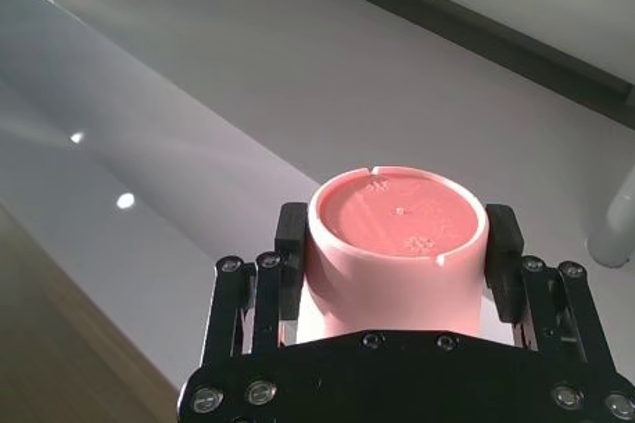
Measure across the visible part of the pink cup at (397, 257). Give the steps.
Physical size ≈ 5.1 cm
Endpoints: (307, 250), (483, 265)
Size in pixels = √((483 − 307)² + (265 − 250)²) = 177 px
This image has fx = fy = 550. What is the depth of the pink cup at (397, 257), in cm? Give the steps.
Depth = focal length × physical size ÷ size in pixels = 550 × 5.1 ÷ 177 = 15.8 cm
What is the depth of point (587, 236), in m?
0.653
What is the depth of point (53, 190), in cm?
135.6
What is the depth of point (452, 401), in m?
0.104
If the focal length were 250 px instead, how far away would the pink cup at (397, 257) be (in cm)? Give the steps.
Depth = focal length × physical size ÷ size in pixels = 250 × 5.1 ÷ 177 = 7.2 cm
